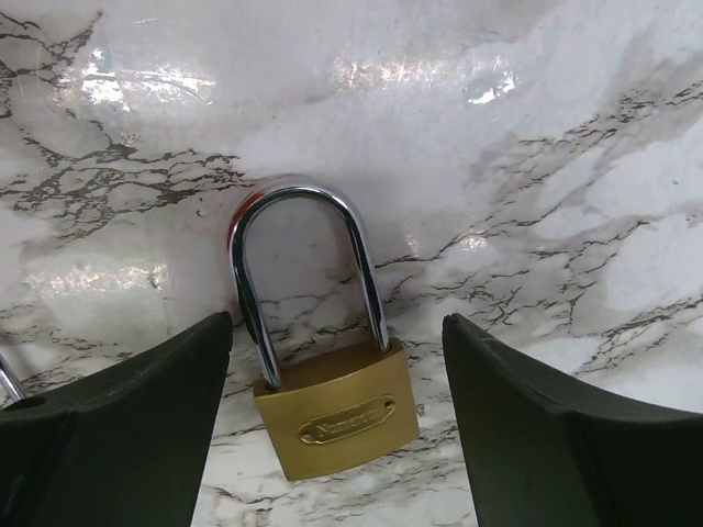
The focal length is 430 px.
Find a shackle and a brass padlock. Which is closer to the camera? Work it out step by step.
Shackle: at (287, 187), depth ≈ 13.5 cm
Brass padlock: at (337, 408), depth ≈ 15.7 cm
Depths: 13.5 < 15.7
Closer: shackle
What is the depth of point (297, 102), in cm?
12.9
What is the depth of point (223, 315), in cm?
14.3
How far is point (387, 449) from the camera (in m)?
0.170
